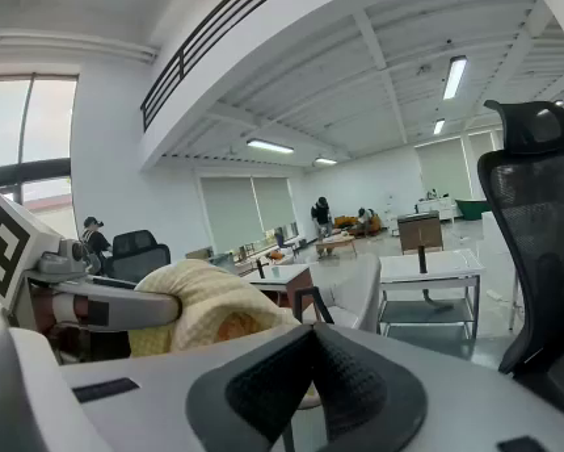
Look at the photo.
(1) Is the surface at x=201, y=213 further back in the scene than the surface at x=295, y=88?
Solution: yes
(2) Camera distance of the clothing at x=201, y=298? Give it in cm.
Solution: It's roughly 16 cm from the lens.
(3) what is distance of the surface at x=341, y=176 to the camera
Give it in cm.
Solution: Around 567 cm.
(4) Next: the surface at x=440, y=250 or the surface at x=289, y=187, which is closer to the camera?
Solution: The surface at x=440, y=250, by the look of it.
(5) If you stretched a string from the surface at x=381, y=143 straight to the clothing at x=201, y=298, how long would it be? Give it in cm.
Solution: 586 cm
